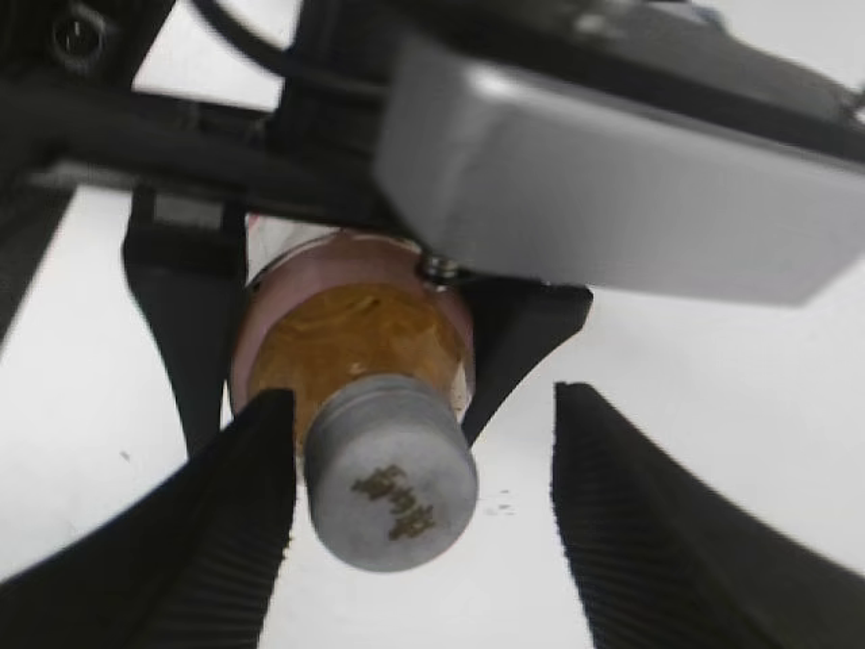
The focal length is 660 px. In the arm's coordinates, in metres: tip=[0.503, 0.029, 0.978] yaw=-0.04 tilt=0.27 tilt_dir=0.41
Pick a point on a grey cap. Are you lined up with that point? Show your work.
Grey cap: at (393, 473)
Going straight down, the gripper lands at: (429, 438)
Gap right in the image ≈ -0.009 m
Gap up in the image ≈ 0.002 m
Image right, in the arm's axes = (cos(yaw), sin(yaw)) = (cos(-0.04), sin(-0.04)) = (0.999, -0.040)
Image up, in the arm's axes = (-sin(yaw), cos(yaw)) = (0.040, 0.999)
Move = gap right · image right + gap up · image up = -0.009 · (0.999, -0.040) + 0.002 · (0.040, 0.999) = (-0.009, 0.002) m
Target = tip + move = (0.503, 0.029) + (-0.009, 0.002) = (0.494, 0.031) m
Length of the move = √((-0.009)² + 0.002²) = 0.009 m
Lined up (within 0.02 m)? 0.009 < 0.02, so yes
